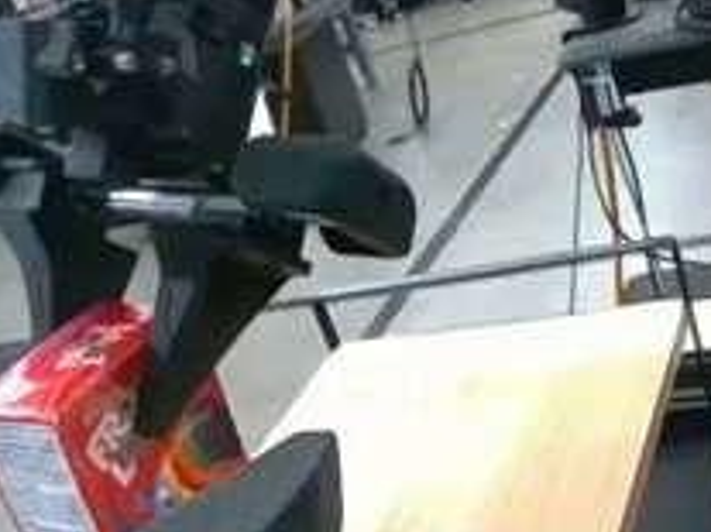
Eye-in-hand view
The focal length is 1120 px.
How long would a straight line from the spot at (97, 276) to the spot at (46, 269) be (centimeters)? 2.1 centimeters
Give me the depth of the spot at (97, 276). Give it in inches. 16.5 inches
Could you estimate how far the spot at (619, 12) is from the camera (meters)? 1.122 meters
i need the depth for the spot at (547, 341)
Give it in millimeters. 537 millimeters
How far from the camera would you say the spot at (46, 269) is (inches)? 15.9 inches
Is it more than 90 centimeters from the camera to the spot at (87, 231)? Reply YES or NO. NO
